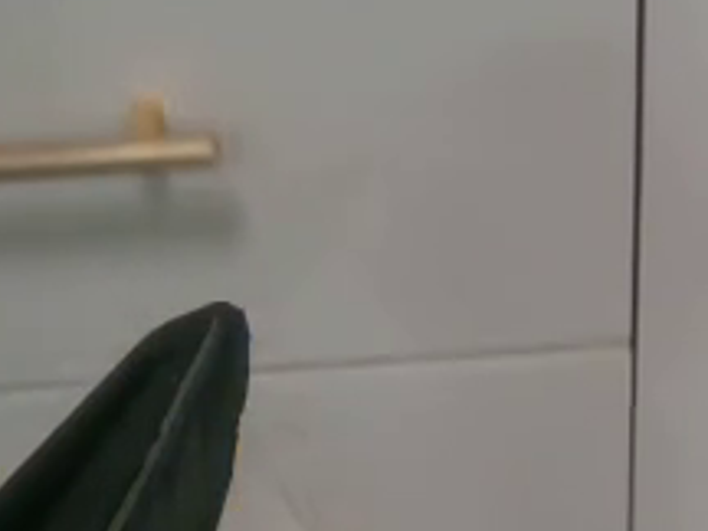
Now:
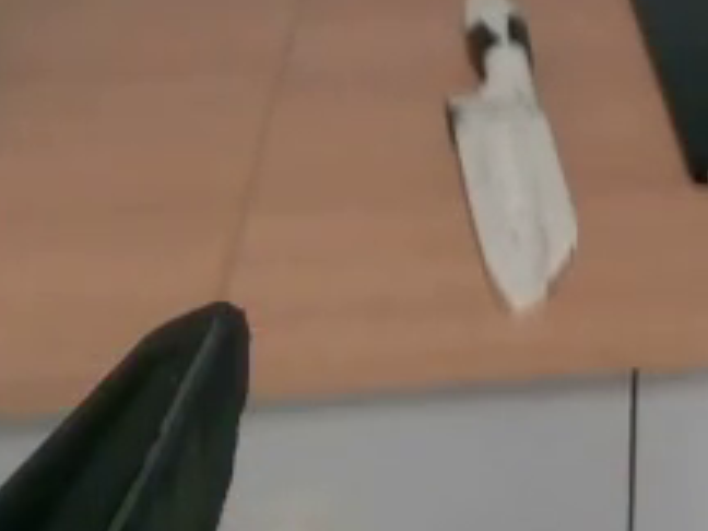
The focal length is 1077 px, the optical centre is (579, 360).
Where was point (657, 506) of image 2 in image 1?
[648, 123]
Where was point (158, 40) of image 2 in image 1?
out of view
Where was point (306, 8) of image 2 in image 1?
out of view
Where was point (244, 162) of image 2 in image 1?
out of view
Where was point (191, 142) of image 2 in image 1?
out of view
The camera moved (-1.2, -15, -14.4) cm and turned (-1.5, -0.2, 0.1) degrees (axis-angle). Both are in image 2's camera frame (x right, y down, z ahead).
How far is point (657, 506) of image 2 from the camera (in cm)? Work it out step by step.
Same point in image 1: (648, 123)
Lens distortion: small
With the camera's turn undone = (648, 123) rotated by (1.5, 0.2, -0.1) degrees = (652, 93)
Parallax in y = 93 - 506 = -413 px
Pixels from centre = 93 - 360 = -267 px
Depth = (focal length × move down - pixels from centre × move ahead) / parallax = (1077 × (-15) - (-267) × (-14.4)) / (-413) = (-16155 - 3844.8) / (-413) = -19999.8 / (-413) = 48.4 cm
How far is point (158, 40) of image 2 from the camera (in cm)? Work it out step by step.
Same point in image 1: out of view, so can't triangulate
Estimated depth ≈ 55.7 cm
